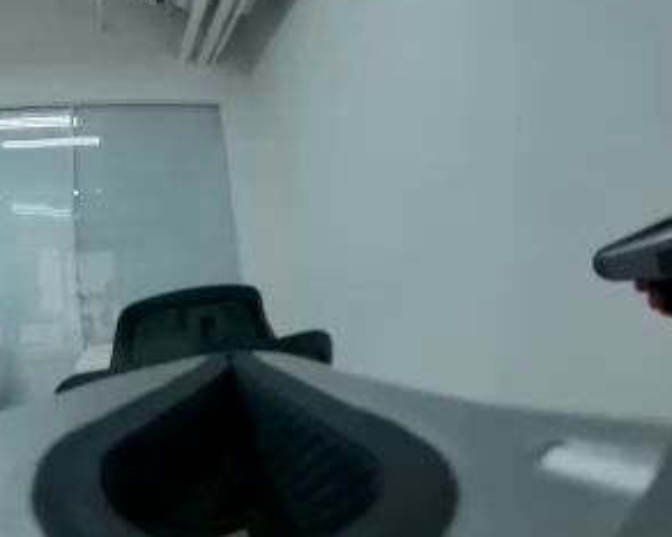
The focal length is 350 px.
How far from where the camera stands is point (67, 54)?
5.081ft

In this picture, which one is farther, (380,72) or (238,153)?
(238,153)

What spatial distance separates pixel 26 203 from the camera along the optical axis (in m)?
1.485

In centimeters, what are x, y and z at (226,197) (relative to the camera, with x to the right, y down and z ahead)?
(-71.5, -46.8, 221.6)

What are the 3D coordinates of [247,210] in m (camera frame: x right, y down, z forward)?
(-0.586, -0.382, 2.290)

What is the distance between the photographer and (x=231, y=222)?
2.236m

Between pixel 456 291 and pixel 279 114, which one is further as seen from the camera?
pixel 279 114

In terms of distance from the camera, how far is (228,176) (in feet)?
7.298

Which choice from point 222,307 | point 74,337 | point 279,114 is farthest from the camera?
point 279,114

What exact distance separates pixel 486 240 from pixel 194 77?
212.8 cm

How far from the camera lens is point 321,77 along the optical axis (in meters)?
1.646

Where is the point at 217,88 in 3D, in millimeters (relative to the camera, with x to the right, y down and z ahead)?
(-797, -1287, 2170)

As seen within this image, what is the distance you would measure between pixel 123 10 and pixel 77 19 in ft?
1.196

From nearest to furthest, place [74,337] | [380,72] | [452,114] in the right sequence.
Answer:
[452,114] → [380,72] → [74,337]

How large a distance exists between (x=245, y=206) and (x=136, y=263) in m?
0.822

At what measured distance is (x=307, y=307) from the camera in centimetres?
213.8

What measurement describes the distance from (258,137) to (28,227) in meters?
1.685

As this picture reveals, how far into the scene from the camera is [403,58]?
121.5 centimetres

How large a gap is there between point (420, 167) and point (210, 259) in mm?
1441

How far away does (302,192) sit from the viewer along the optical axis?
6.538ft

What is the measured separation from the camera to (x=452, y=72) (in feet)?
3.534

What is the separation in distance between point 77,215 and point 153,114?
86.4cm

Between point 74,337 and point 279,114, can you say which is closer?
point 74,337
